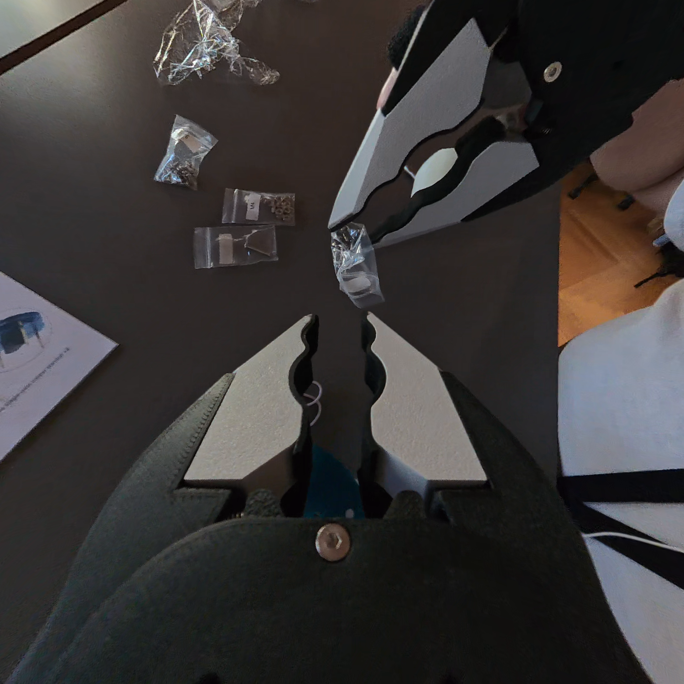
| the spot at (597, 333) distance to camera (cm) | 22.2 |
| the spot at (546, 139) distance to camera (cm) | 12.9 |
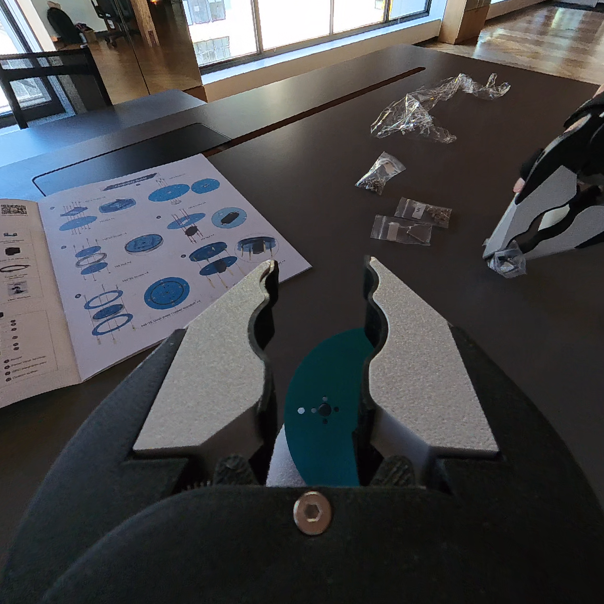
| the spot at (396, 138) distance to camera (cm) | 48.5 |
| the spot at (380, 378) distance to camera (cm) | 7.7 |
